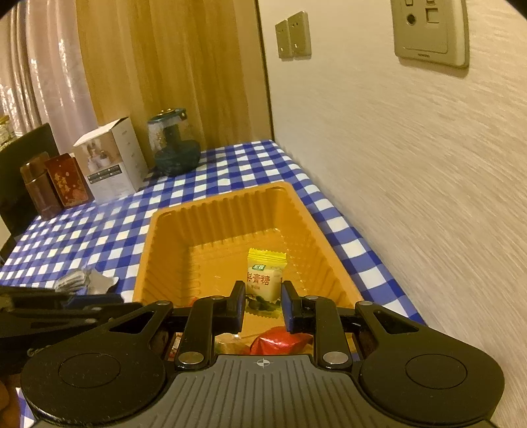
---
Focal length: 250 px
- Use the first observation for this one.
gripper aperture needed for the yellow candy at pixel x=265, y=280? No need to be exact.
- 2 centimeters
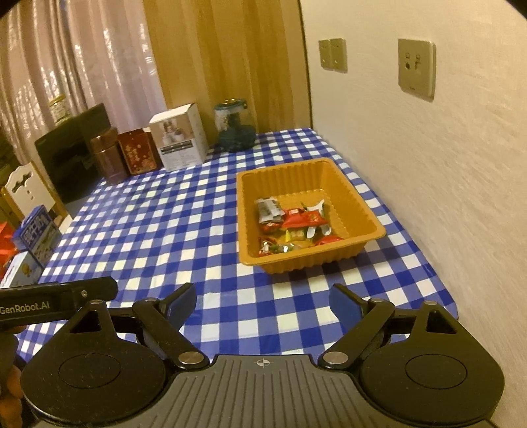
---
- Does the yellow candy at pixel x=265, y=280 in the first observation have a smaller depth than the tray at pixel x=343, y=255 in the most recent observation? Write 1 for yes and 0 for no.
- 1
